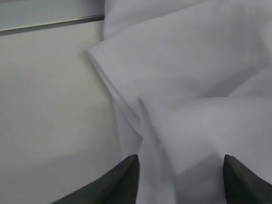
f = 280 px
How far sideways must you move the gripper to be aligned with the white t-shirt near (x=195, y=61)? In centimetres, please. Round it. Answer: 2 centimetres right
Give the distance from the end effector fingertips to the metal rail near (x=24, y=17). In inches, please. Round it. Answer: 6 inches
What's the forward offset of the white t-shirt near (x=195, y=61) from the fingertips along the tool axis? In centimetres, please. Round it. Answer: 11 centimetres
